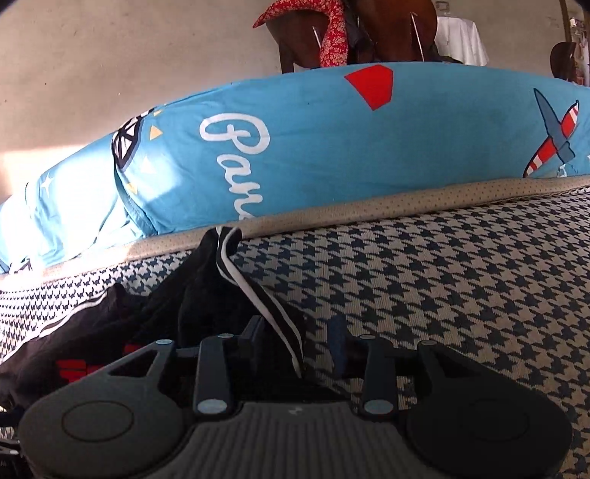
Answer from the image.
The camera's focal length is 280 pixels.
the blue pillow at pixel (368, 145) distance from viewpoint = 31.5 centimeters
the spot at pixel (501, 97) range from camera = 27.6 centimeters
viewer distance to the brown chair at pixel (391, 27) = 75.5 centimeters
measured depth of the plain wall at pixel (102, 50) = 69.2 centimeters
the spot at pixel (195, 339)-to-spot at pixel (309, 228) depth gap = 14.5 centimeters
the spot at pixel (52, 256) distance from lens = 38.5 centimeters
distance camera to the spot at pixel (268, 123) = 31.4 centimeters
the spot at pixel (276, 159) camera depth = 32.7 centimeters
